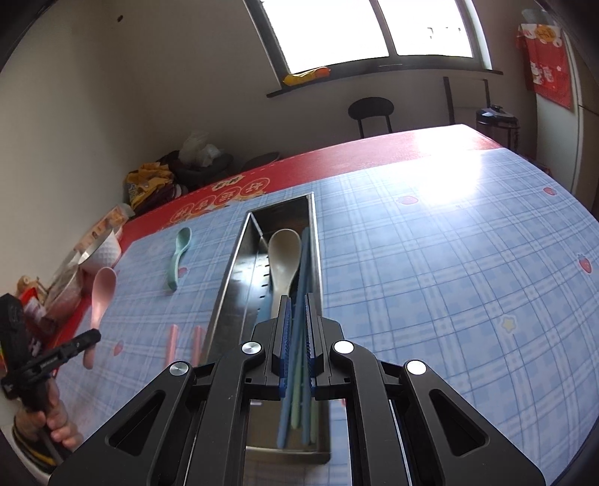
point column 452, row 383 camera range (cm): 11.2
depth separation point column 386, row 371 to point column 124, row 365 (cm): 14.4
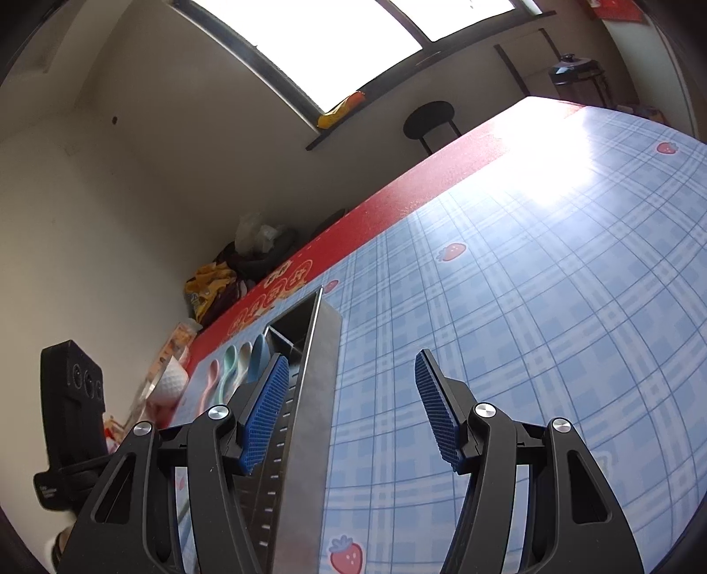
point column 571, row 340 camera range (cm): 10.8
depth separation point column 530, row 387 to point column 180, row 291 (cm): 101.1
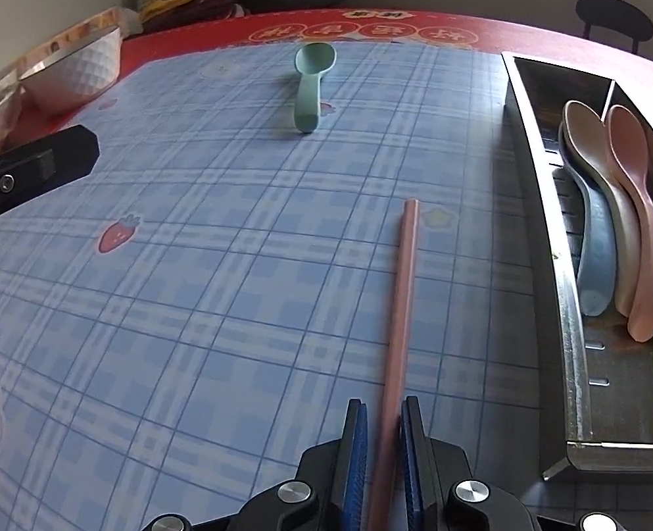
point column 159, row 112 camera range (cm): 32.8
